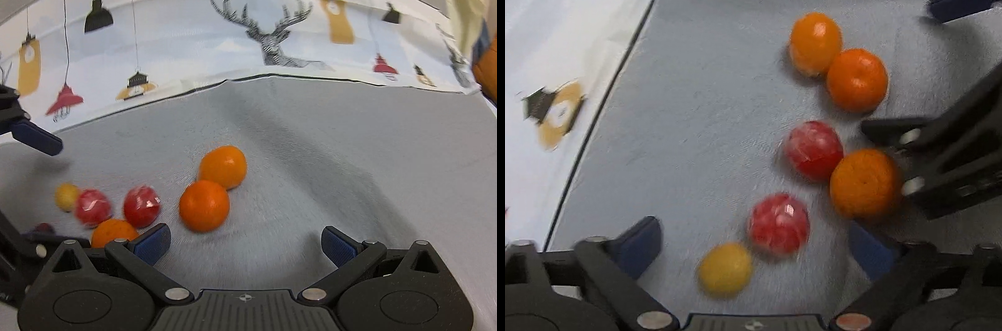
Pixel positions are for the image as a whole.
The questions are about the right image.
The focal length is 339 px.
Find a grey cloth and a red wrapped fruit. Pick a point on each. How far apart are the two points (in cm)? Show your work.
Grey cloth: pixel (698, 63), depth ≈ 23.1 cm
Red wrapped fruit: pixel (813, 150), depth ≈ 16.9 cm
Difference across the image ≈ 9.0 cm
Depth difference = 23.1 - 16.9 = 6.2 cm
Total distance = sqrt(difference across the image^2 + depth difference^2) = sqrt(9.0^2 + 6.2^2) = 10.9 cm
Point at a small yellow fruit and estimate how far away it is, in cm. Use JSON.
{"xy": [725, 268], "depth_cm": 15.4}
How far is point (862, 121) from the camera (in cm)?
17.4
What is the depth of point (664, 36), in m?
0.252
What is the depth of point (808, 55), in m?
0.193
